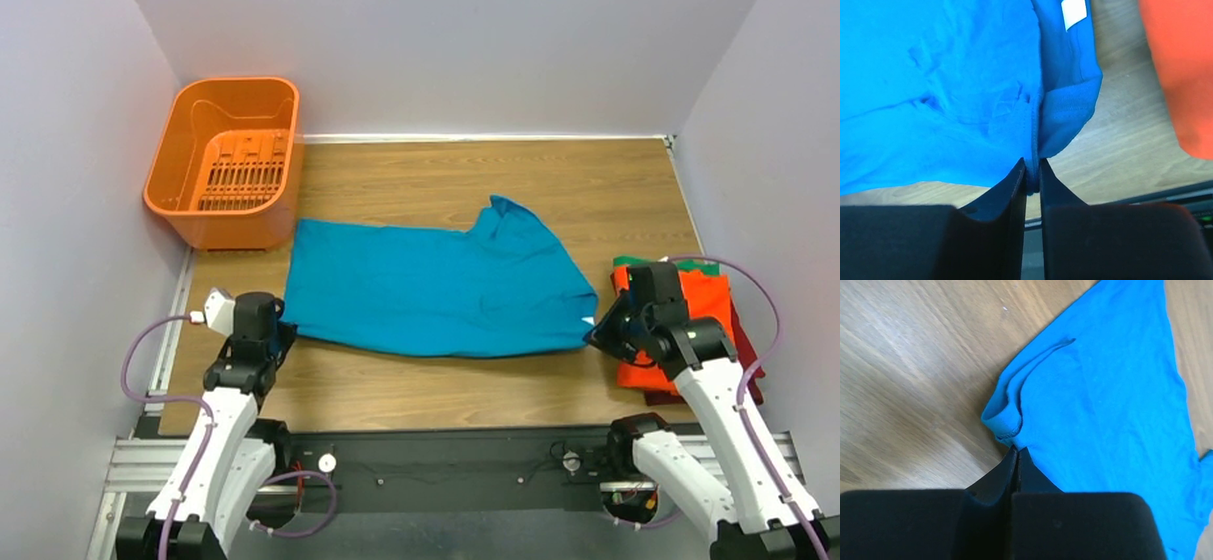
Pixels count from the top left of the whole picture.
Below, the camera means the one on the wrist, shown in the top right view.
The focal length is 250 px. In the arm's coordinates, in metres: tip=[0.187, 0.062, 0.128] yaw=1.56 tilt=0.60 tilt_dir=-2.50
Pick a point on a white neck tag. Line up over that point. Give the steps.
White neck tag: at (1074, 8)
Going straight down, the gripper lands at: (1042, 151)
Error right in the image ≈ -0.006 m (measured parallel to the ground, though from here the point appears right of the landing spot)
Error up in the image ≈ 0.089 m
Image right, in the arm's axes = (cos(yaw), sin(yaw)) = (cos(1.56), sin(1.56)) = (0.011, 1.000)
Image up, in the arm's axes = (-sin(yaw), cos(yaw)) = (-1.000, 0.011)
Move = error right · image right + error up · image up = -0.006 · (0.011, 1.000) + 0.089 · (-1.000, 0.011) = (-0.089, -0.005) m
New position = tip + move = (0.187, 0.062) + (-0.089, -0.005) = (0.098, 0.057) m
Distance to move = √((-0.089)² + (-0.005)²) = 0.089 m
Lined up before the move (within 0.02 m)? 0.089 ≥ 0.02, so no
